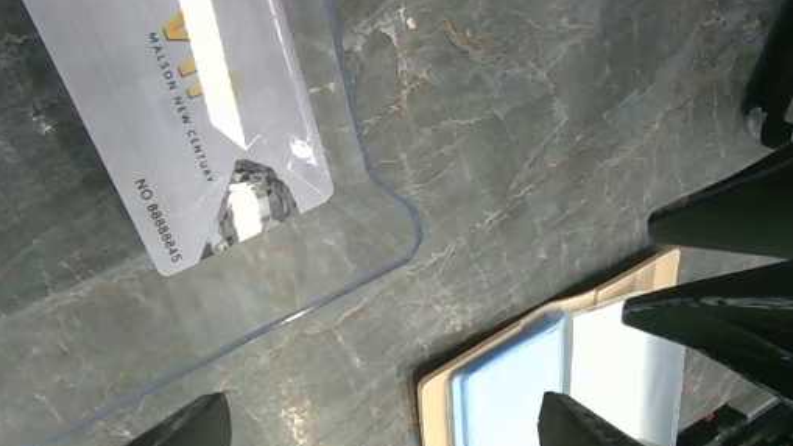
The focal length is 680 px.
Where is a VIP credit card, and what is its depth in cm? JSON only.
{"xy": [159, 16], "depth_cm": 15.2}
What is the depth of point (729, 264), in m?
0.390
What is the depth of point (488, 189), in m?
0.263
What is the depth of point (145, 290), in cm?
20.8
